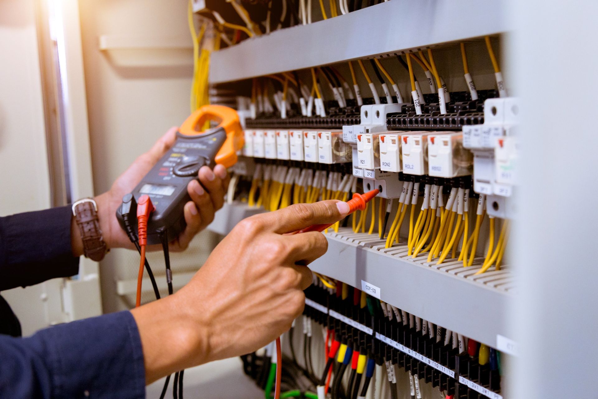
[request] What distance separates the wristwatch from the camera in cm?
[reply] 92.8 centimetres.
[request] What depth does the camera see the red wire at x=140, y=277 at in cm?
[reply] 82.2 centimetres.
[request] Could you check if the black wire at x=167, y=259 is closer to the camera than 40 centimetres? Return a boolean.
[reply] False
